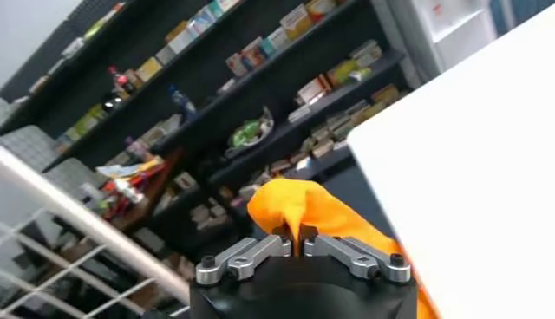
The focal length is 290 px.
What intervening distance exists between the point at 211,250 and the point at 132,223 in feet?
3.165

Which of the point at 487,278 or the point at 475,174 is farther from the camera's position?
the point at 475,174

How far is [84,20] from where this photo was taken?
5.016ft

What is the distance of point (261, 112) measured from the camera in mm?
1896

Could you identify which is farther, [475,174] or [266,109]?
[266,109]

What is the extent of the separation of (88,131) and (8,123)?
1.356 ft

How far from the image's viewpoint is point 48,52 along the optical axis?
63.36 inches

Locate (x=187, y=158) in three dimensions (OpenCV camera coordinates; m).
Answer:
(-0.657, -0.028, 2.025)

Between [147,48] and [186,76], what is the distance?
263mm

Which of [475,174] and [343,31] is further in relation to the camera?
[343,31]

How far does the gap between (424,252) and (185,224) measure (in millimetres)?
2266

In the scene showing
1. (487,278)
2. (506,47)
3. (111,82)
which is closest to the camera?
(487,278)

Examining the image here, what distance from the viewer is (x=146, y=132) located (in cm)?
193.1

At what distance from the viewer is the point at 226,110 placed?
187.8cm

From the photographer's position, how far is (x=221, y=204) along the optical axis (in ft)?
5.934

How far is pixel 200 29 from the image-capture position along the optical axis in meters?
1.454

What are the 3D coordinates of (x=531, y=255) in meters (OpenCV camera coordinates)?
(0.231, 0.085, 0.259)

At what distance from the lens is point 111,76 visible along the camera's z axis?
1.734 meters

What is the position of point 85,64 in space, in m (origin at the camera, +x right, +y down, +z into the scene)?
(-1.102, -0.552, 1.596)

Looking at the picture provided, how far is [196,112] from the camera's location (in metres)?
1.713

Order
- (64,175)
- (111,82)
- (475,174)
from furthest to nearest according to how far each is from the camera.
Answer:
(64,175) → (111,82) → (475,174)

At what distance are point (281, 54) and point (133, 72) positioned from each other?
83.2 centimetres

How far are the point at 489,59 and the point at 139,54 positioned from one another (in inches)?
69.03
